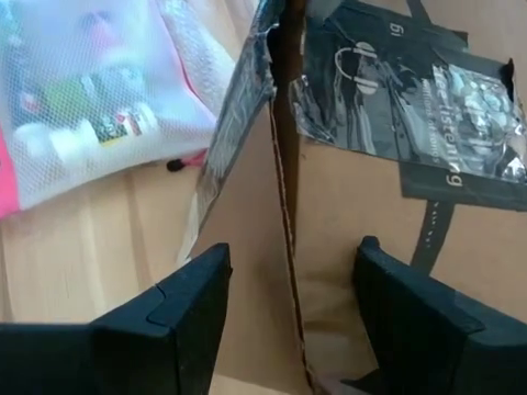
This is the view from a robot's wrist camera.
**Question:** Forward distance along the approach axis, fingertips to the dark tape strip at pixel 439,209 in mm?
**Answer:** Roughly 19 mm.

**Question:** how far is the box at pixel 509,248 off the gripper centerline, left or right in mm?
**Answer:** 84 mm to the right.

